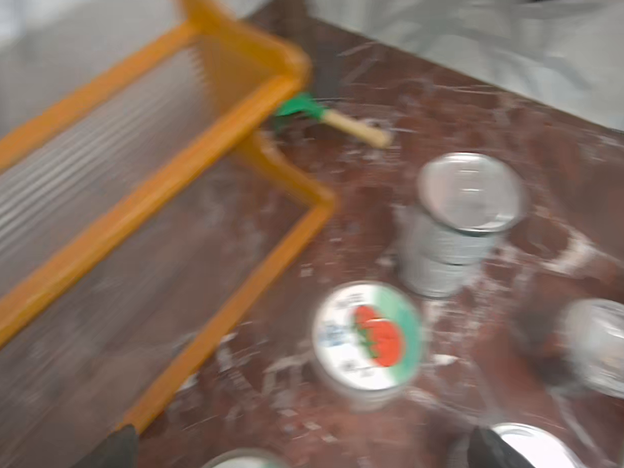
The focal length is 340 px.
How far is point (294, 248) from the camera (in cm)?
36.4
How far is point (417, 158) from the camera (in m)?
0.450
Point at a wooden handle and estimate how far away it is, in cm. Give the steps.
Position in the image: (373, 136)
Endpoints: (322, 115), (390, 143)
Size in pixels = sqrt((390 - 322)^2 + (143 - 115)^2) = 74 px
Real size ≈ 9.6 cm
Depth = focal length * real size / size in pixels = 340 * 9.6 / 74 = 44.1 cm
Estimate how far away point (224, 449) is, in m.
0.298
